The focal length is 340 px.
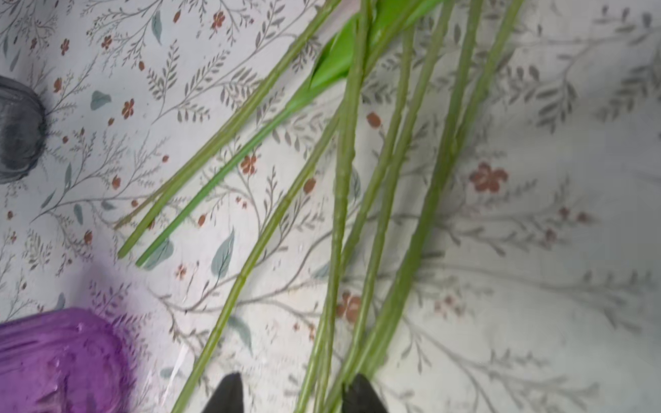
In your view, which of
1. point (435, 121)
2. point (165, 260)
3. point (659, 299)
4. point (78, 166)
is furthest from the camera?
point (78, 166)

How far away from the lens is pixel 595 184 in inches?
6.04

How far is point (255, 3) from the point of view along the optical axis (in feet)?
0.776

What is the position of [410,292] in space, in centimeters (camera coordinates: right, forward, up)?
(3.8, 17.5, -4.0)

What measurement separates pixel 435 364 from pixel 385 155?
97 mm

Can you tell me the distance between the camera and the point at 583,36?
161mm

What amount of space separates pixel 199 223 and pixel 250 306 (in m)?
0.067

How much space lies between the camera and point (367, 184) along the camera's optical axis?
0.622 ft

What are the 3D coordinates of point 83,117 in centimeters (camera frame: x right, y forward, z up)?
(-23.6, 30.0, 7.9)

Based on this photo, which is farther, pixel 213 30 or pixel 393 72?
pixel 213 30

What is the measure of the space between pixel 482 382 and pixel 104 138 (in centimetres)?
32.4

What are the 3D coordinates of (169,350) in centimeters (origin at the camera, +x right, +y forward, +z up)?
(-11.2, 22.8, -9.4)

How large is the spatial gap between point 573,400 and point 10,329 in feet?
0.991

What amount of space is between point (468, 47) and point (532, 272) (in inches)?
3.78

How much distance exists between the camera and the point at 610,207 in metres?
0.151

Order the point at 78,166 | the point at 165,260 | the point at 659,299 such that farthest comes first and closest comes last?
1. the point at 78,166
2. the point at 165,260
3. the point at 659,299

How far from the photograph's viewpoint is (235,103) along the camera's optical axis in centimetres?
23.2

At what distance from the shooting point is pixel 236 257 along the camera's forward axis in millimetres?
216

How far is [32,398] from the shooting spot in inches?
7.38

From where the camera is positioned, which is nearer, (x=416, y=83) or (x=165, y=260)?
(x=416, y=83)

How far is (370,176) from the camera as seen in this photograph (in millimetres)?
190

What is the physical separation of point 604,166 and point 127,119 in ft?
1.040

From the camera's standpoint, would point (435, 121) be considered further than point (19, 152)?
No
